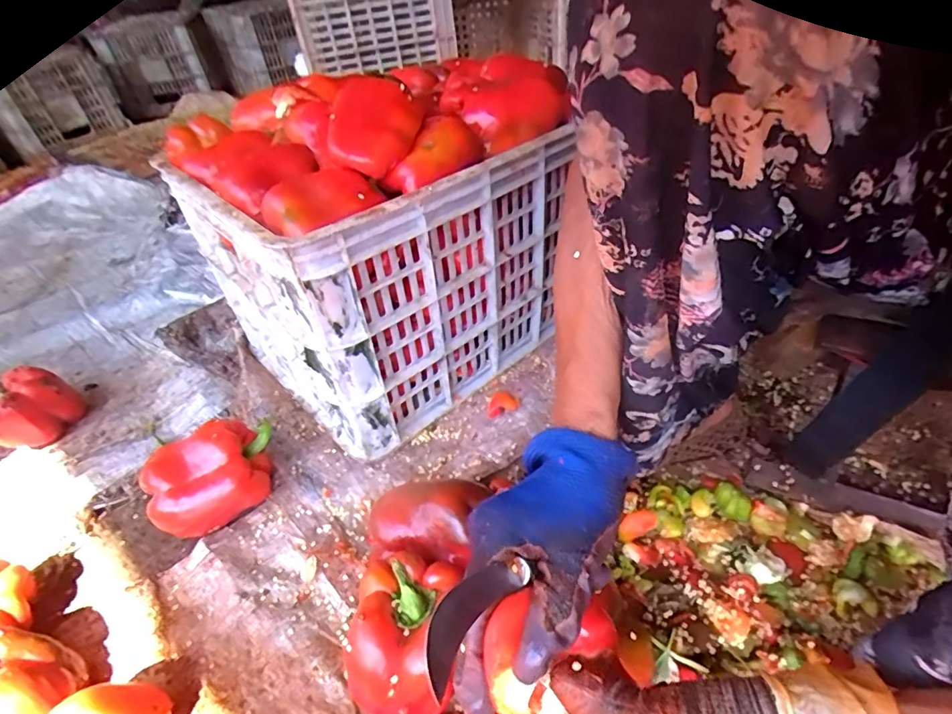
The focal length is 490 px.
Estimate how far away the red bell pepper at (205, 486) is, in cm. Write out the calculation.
Edge pixels: (138, 478), (272, 478)
Actual size ≈ 14.1 cm
Apparent size = 272 - 138 = 134 px
Distance from the camera = focal length * actual size / apparent size = 490 * 14.1 / 134 = 51.6 cm
